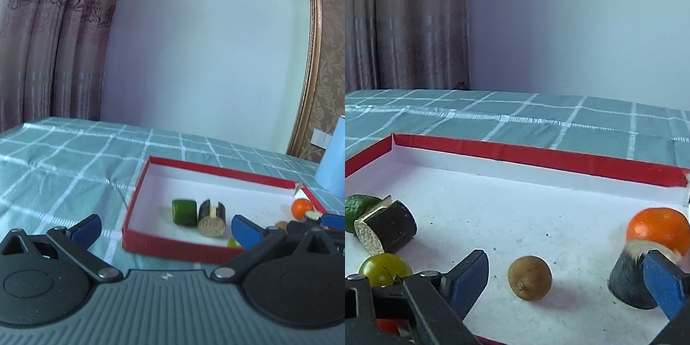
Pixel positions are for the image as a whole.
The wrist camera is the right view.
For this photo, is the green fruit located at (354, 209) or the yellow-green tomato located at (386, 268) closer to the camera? The yellow-green tomato
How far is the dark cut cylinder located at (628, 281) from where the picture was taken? 176 mm
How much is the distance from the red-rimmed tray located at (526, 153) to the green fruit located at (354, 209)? 158 mm
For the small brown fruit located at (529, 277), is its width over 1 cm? Yes
